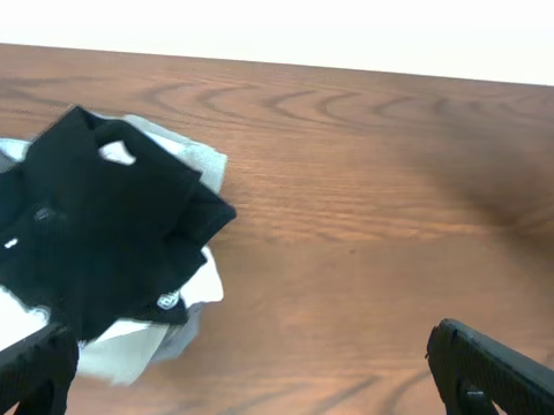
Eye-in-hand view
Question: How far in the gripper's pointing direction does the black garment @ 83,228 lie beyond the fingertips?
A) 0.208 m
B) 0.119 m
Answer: A) 0.208 m

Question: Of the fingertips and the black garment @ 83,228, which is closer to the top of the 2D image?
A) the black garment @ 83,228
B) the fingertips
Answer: A) the black garment @ 83,228

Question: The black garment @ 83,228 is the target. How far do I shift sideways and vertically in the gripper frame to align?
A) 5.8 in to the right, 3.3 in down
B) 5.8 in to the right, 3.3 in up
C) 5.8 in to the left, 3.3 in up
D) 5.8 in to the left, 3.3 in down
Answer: D) 5.8 in to the left, 3.3 in down

